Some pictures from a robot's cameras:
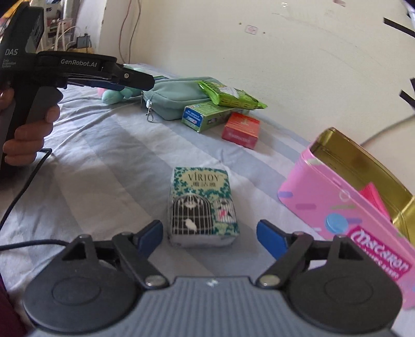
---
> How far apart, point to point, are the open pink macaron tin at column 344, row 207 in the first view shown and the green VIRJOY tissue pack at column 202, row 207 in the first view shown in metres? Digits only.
0.152
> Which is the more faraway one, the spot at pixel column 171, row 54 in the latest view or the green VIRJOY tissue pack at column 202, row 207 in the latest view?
spot at pixel column 171, row 54 in the latest view
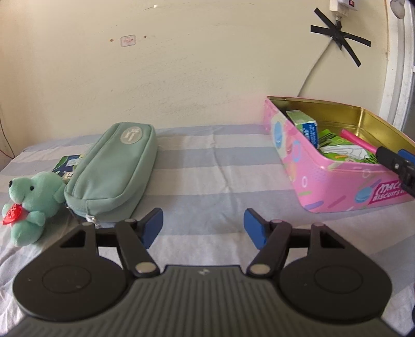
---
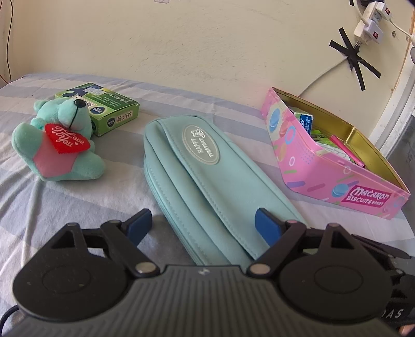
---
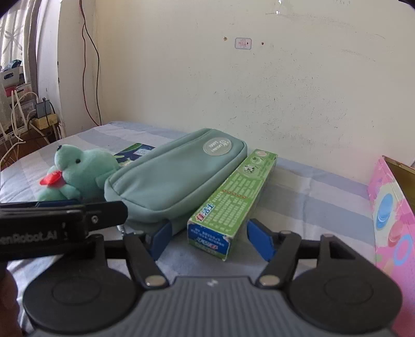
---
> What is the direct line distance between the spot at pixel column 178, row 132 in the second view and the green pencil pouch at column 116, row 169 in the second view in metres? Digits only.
0.212
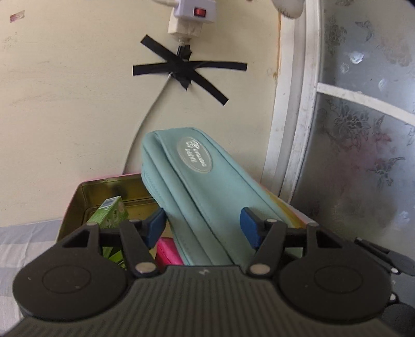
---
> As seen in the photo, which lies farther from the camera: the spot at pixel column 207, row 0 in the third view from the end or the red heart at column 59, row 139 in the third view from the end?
spot at pixel column 207, row 0 in the third view from the end
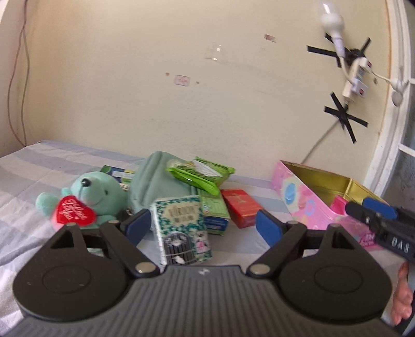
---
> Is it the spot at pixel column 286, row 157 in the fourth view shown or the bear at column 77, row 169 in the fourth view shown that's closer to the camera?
bear at column 77, row 169 in the fourth view shown
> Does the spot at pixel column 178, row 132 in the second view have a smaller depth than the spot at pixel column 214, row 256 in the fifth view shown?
no
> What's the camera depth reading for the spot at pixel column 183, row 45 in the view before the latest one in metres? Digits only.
0.289
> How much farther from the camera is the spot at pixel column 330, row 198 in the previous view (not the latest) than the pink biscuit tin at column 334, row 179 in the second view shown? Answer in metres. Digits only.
0.240
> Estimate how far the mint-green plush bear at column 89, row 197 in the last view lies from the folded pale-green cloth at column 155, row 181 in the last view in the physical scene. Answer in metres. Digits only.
0.108
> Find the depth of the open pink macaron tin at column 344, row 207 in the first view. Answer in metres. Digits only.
0.172
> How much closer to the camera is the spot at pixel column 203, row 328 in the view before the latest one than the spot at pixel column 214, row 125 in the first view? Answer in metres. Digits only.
0.288
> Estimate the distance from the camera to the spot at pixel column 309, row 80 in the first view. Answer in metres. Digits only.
0.381
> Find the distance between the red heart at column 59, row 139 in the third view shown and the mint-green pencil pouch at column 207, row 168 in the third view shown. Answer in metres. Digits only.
0.135
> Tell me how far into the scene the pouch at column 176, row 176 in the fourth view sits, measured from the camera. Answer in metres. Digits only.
0.195
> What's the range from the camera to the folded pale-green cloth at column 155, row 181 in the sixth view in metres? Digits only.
0.277
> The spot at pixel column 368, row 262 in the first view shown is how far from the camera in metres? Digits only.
0.053
